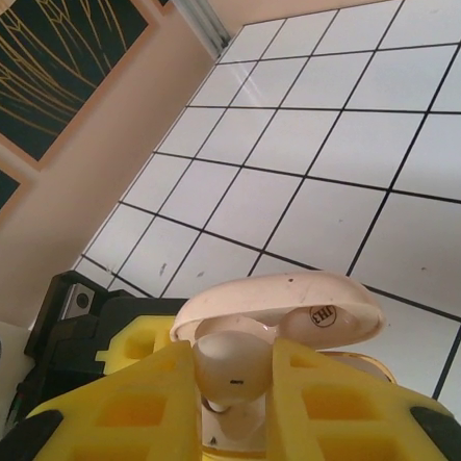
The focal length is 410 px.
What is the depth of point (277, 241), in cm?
43.7
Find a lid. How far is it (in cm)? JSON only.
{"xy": [319, 310], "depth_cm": 10.0}
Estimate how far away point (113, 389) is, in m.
0.070
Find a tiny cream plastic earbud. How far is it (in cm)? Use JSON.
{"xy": [234, 359], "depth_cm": 8.4}
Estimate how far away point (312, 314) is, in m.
0.101
